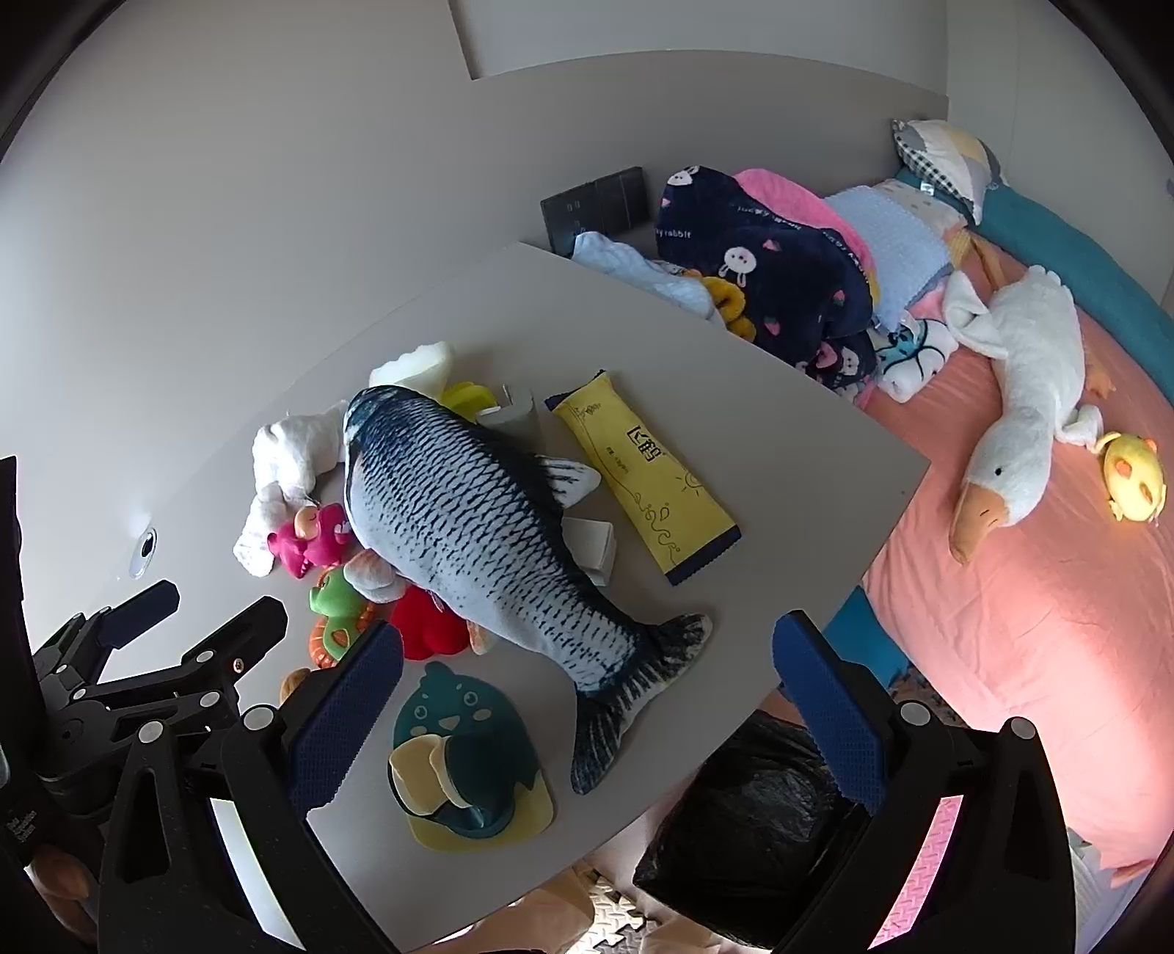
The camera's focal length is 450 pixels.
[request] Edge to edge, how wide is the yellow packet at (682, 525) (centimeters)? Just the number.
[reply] 4.1
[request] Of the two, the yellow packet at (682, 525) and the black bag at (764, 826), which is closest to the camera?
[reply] yellow packet
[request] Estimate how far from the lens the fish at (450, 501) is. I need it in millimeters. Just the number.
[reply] 196
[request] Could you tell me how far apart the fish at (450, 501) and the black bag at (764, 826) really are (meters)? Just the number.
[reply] 0.877
